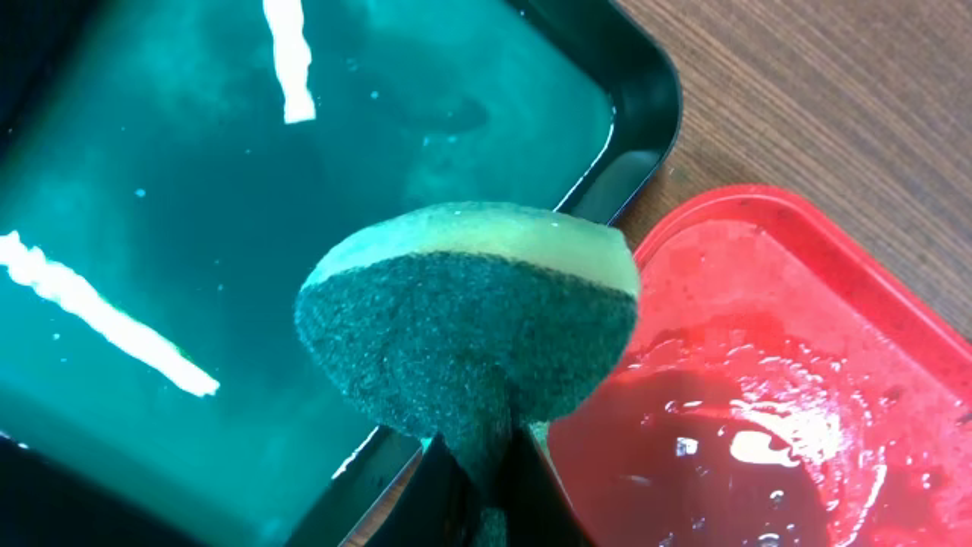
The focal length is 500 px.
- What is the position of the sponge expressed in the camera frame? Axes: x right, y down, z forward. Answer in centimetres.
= (-0.3, 0.4, 7.3)
